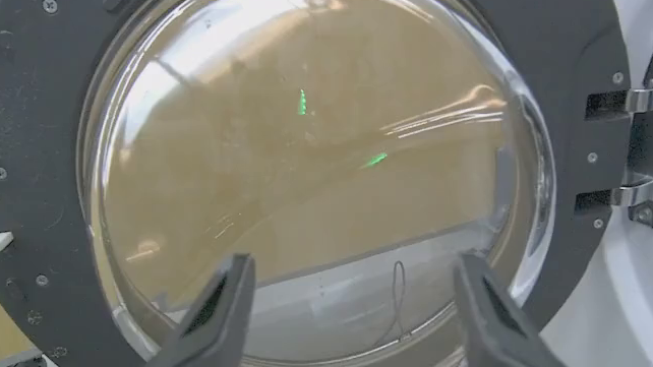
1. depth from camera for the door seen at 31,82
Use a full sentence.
The image puts the door seen at 31,82 at a depth of 29.9 cm.
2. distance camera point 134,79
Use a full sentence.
The range from the camera to point 134,79 is 29.9 cm.
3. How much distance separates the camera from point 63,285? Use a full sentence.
Measured from the camera, point 63,285 is 34.0 cm away.
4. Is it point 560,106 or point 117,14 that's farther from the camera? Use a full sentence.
From the camera's viewpoint, the farther of point 560,106 and point 117,14 is point 560,106.
